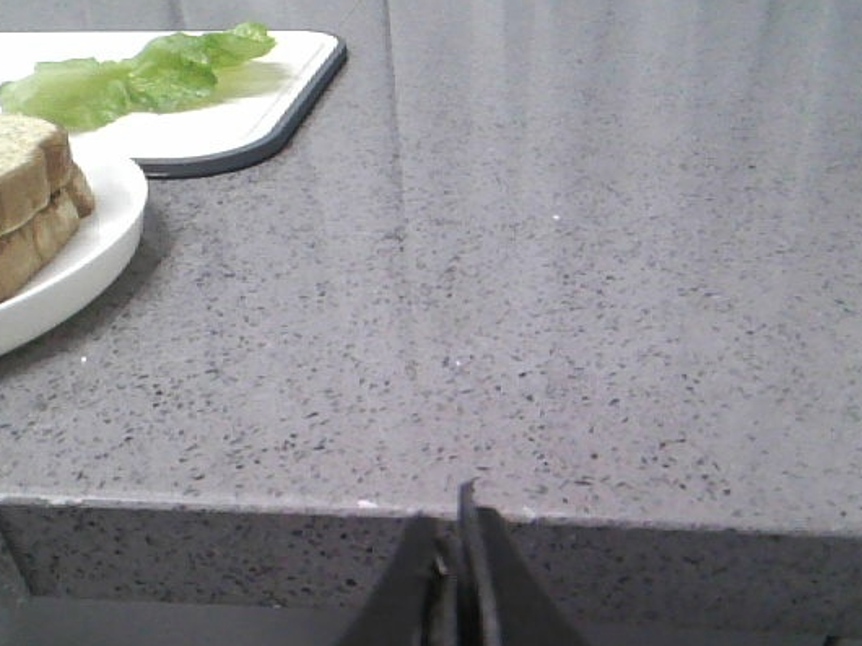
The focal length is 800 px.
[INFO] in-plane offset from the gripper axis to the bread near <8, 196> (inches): 5.8 left; 1.0 up
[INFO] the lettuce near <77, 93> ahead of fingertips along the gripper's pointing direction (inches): 12.8
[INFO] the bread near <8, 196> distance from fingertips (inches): 8.9
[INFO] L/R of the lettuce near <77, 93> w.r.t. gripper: left
